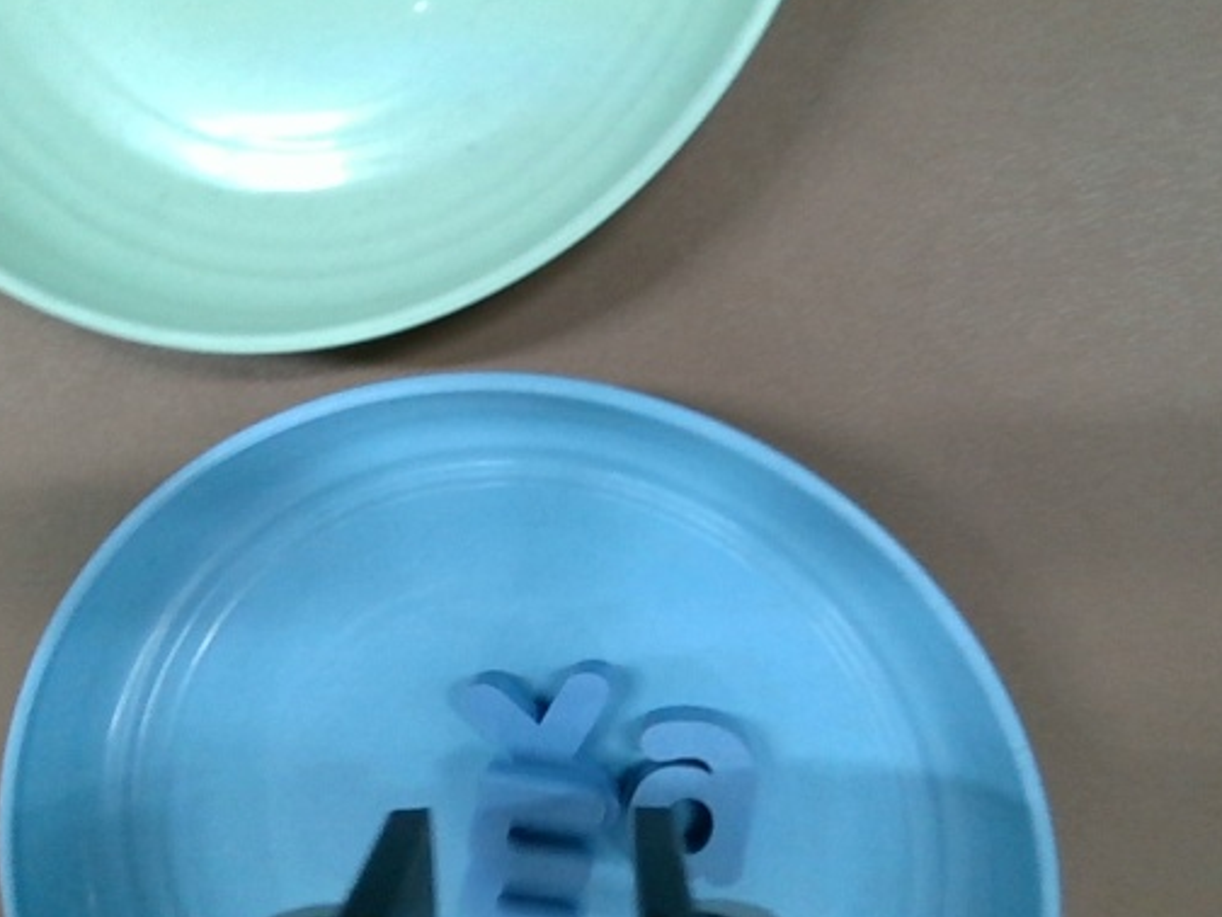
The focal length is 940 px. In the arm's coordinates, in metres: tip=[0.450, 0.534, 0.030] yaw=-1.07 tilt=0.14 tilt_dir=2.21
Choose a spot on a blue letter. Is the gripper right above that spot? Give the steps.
Blue letter: at (539, 840)
Spot straight below the gripper: (552, 799)
Offset right in the picture ≈ -0.003 m
Offset up in the picture ≈ -0.009 m
Picture right, in the arm's axes = (cos(yaw), sin(yaw)) = (cos(-1.07), sin(-1.07)) = (0.480, -0.877)
Picture up, in the arm's axes = (-sin(yaw), cos(yaw)) = (0.877, 0.480)
Move = offset right × picture right + offset up × picture up = -0.003 × (0.480, -0.877) + (-0.009) × (0.877, 0.480) = (-0.009, -0.002) m
New position = tip + move = (0.450, 0.534) + (-0.009, -0.002) = (0.441, 0.532) m
Length of the move = √((-0.009)² + (-0.002)²) = 0.009 m
Lined up (within 0.02 m)? 0.009 < 0.02, so yes
